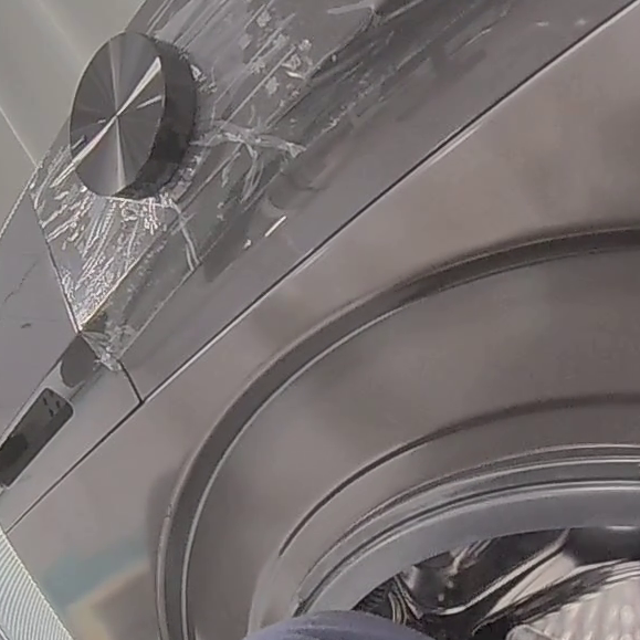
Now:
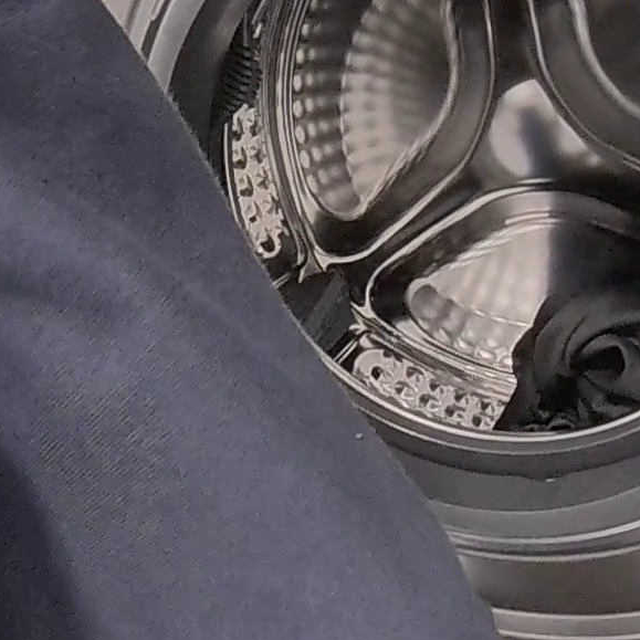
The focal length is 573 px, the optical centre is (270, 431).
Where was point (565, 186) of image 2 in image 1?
out of view
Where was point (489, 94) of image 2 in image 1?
hidden
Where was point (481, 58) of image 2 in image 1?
hidden
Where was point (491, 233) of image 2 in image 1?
[590, 587]
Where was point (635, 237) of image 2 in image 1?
out of view
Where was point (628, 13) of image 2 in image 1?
out of view
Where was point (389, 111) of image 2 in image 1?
hidden
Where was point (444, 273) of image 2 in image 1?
[545, 622]
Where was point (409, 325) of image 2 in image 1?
out of view
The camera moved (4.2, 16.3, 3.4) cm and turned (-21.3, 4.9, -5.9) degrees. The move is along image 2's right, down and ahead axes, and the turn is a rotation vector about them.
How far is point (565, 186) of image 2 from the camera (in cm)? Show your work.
Match in image 1: out of view, so can't triangulate
Estimated depth ~ 41.7 cm
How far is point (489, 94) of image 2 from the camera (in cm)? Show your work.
Match in image 1: hidden, so can't triangulate
Estimated depth ~ 39.9 cm
